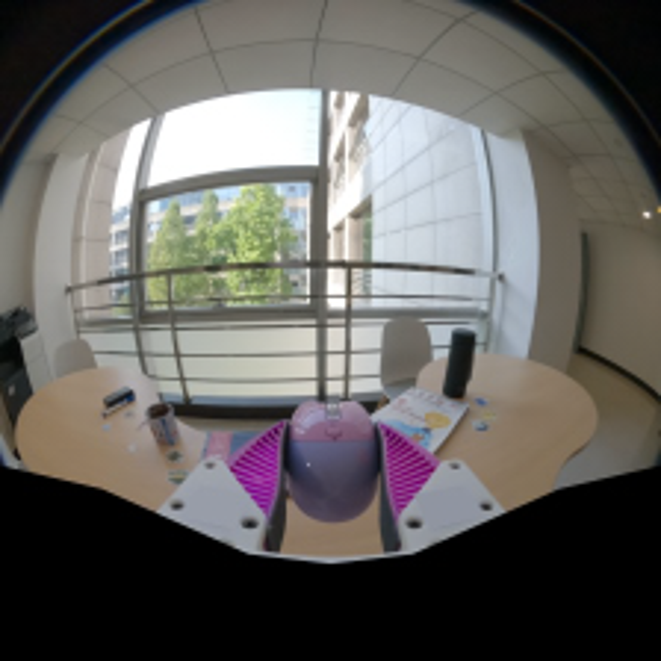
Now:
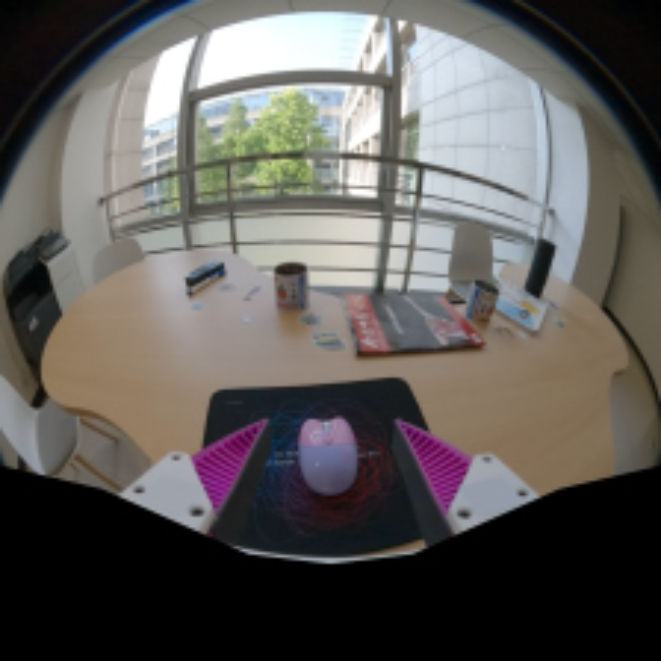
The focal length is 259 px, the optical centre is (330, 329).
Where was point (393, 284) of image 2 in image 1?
[335, 391]
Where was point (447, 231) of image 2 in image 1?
[385, 329]
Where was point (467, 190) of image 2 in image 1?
[403, 281]
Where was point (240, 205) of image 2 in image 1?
[181, 316]
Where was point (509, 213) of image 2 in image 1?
[453, 294]
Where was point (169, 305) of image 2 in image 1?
[91, 422]
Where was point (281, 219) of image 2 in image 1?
[219, 332]
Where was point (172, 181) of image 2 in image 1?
[125, 285]
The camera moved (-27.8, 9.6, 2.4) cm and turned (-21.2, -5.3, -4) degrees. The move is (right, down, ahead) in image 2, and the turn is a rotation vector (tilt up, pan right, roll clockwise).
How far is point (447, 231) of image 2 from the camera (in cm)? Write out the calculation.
Same point in image 1: (385, 329)
Lens distortion: too large to triangulate
Estimated depth ≈ 172.7 cm
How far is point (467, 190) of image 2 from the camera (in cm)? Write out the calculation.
Same point in image 1: (403, 281)
Lens distortion: too large to triangulate
Estimated depth ≈ 151.4 cm
